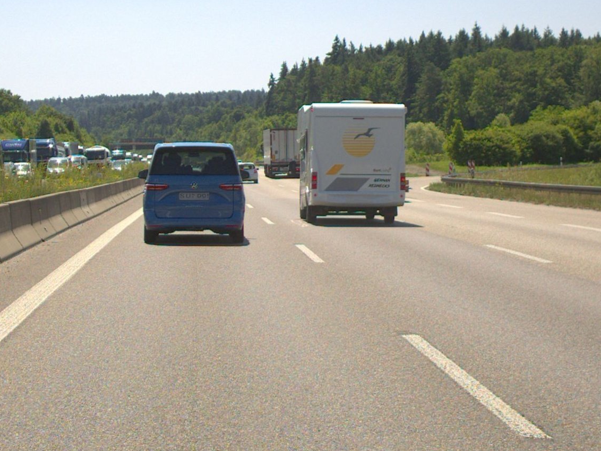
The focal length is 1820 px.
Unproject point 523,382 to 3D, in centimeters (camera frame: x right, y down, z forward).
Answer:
(150, 105, 1234)

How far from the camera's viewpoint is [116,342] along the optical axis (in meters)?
14.8

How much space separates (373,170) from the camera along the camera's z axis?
4312 centimetres

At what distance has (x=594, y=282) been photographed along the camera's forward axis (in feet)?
72.6

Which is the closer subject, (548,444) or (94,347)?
(548,444)

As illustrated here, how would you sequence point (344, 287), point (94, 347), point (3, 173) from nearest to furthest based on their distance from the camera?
1. point (94, 347)
2. point (344, 287)
3. point (3, 173)

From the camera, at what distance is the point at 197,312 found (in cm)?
1737

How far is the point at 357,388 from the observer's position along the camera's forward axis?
11910 millimetres

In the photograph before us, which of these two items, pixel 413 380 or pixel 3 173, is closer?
pixel 413 380

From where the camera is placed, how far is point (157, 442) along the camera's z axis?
9.48 meters

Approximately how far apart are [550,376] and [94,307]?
21.2 feet

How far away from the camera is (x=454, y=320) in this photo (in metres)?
17.0

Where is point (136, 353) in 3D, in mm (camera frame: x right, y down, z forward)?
(-1256, 973, 13872)

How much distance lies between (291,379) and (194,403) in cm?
147

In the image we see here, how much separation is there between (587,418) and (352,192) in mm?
32501

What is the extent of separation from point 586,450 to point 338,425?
56.9 inches

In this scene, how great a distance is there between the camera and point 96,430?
10.1 m

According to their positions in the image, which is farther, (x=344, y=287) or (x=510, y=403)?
(x=344, y=287)

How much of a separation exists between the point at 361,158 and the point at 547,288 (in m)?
22.2

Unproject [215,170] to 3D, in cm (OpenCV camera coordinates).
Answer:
(-149, -95, 3185)

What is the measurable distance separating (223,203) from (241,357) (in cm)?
1817

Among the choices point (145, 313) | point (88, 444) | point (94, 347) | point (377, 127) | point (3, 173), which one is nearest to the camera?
point (88, 444)

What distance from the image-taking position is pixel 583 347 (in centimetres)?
1467
